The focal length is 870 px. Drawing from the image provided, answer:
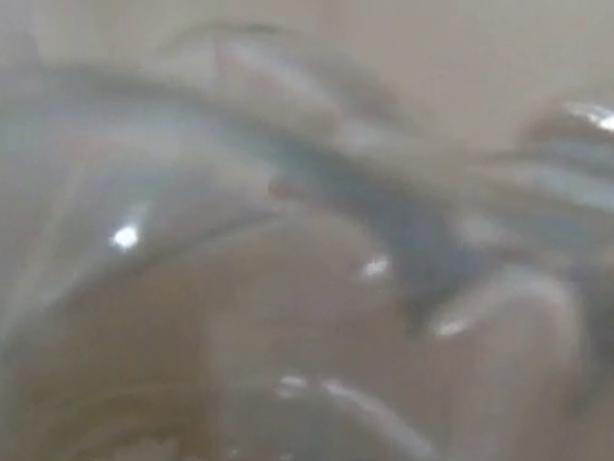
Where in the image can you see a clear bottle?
[453,451]

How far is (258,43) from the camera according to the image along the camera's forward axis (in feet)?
0.730

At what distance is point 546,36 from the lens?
22.0cm

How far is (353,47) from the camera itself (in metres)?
0.222

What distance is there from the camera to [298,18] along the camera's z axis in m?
0.224
